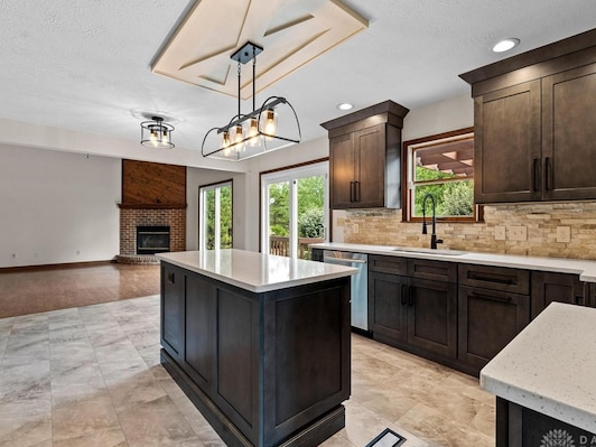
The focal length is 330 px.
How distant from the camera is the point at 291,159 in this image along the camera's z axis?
5503 mm

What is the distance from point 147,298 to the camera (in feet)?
16.9

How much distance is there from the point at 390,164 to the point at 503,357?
3.08 metres

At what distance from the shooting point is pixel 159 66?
258 cm

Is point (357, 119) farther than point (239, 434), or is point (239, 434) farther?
point (357, 119)

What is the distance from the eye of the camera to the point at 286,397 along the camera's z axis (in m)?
1.72

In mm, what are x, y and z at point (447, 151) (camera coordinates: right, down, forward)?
(1603, -768, 3426)

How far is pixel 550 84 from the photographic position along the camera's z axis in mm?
2322

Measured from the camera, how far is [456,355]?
2637mm

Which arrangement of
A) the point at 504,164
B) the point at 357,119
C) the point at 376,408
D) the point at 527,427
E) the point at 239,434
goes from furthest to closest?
the point at 357,119, the point at 504,164, the point at 376,408, the point at 239,434, the point at 527,427

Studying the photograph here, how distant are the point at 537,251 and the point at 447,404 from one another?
1.51 meters

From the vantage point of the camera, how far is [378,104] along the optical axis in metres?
3.52

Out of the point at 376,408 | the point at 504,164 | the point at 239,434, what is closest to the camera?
the point at 239,434

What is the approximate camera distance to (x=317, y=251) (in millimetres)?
3863

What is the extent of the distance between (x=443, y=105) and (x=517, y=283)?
198 centimetres

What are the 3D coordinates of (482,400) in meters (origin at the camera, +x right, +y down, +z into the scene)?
(1.27, 1.22, 2.22)

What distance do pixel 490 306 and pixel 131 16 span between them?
10.4 feet

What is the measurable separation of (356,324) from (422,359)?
780 mm

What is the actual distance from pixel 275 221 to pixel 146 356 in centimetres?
337

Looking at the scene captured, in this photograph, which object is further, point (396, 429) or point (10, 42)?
point (10, 42)

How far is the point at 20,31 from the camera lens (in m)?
2.22

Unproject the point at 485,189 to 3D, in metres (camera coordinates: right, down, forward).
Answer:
(1.59, -0.29, 2.70)

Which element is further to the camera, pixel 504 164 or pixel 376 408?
pixel 504 164
